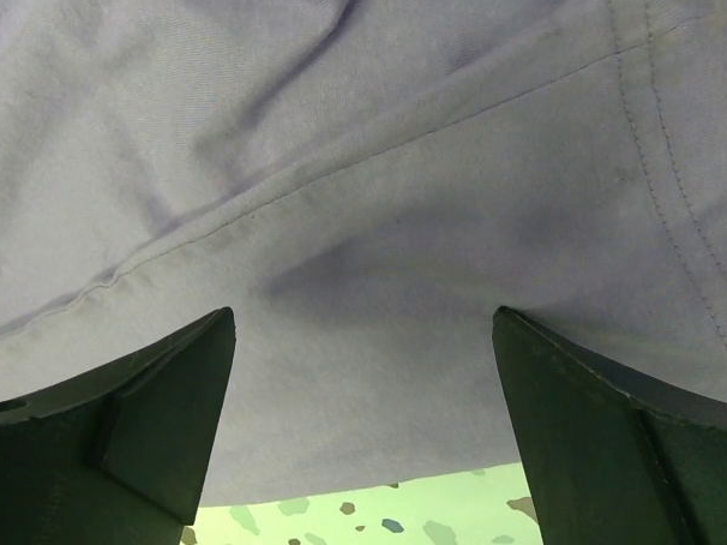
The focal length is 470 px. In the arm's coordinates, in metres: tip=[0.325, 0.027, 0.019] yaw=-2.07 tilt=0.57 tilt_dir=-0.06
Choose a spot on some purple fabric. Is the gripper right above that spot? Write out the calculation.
Purple fabric: at (359, 208)
Going straight down, the gripper lands at: (375, 301)
Offset right in the image ≈ -0.005 m
Offset up in the image ≈ 0.032 m
Image right, in the arm's axes = (cos(yaw), sin(yaw)) = (cos(-2.07), sin(-2.07)) = (-0.479, -0.878)
Image up, in the arm's axes = (-sin(yaw), cos(yaw)) = (0.878, -0.479)
Move = offset right × image right + offset up × image up = -0.005 × (-0.479, -0.878) + 0.032 × (0.878, -0.479) = (0.030, -0.011) m
Target = tip + move = (0.325, 0.027) + (0.030, -0.011) = (0.355, 0.016) m
Distance to move = √(0.030² + (-0.011)²) = 0.032 m
Lined up (within 0.02 m)? 0.032 ≥ 0.02, so no
